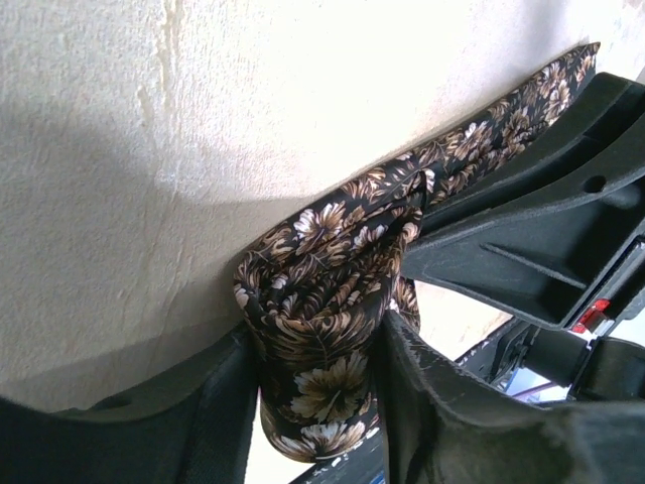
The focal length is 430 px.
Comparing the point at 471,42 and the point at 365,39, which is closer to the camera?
the point at 365,39

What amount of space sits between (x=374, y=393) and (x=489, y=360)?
1.131ft

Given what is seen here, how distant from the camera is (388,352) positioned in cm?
11.7

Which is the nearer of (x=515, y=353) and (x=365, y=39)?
(x=365, y=39)

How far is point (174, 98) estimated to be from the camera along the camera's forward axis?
10.1 cm

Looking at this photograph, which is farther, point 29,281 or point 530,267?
point 530,267

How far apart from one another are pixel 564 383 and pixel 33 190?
53.7cm

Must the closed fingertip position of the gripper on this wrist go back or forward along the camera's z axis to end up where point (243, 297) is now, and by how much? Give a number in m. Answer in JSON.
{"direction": "back", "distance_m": 0.022}

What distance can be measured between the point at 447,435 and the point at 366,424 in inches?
3.23

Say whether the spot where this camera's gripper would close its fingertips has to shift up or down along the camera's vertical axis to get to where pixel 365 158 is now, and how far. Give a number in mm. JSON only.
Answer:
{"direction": "up", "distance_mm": 57}

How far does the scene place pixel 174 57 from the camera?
98 mm

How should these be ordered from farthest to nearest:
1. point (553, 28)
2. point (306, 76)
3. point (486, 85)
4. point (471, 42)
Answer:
point (553, 28) > point (486, 85) > point (471, 42) > point (306, 76)

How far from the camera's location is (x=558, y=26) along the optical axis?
0.805ft

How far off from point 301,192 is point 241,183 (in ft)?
0.08

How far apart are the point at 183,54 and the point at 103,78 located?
18mm

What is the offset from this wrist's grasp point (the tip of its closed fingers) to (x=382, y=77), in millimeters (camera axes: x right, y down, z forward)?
(19, -84, 2)

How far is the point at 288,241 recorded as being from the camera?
14.0cm

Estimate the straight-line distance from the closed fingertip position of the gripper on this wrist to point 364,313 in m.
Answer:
0.03

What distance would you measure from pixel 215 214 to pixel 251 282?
23mm

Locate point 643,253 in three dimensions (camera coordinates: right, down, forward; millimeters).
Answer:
(128, 5, 163)

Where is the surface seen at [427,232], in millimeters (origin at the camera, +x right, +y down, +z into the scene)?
(44, -4, 179)

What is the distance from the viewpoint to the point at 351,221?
160 millimetres

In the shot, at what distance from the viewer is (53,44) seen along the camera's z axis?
82 millimetres

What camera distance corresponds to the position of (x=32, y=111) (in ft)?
0.27

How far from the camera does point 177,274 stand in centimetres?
12.2

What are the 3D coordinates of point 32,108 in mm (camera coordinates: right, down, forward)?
(-54, -25, 83)

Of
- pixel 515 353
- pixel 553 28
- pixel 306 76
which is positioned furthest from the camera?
pixel 515 353
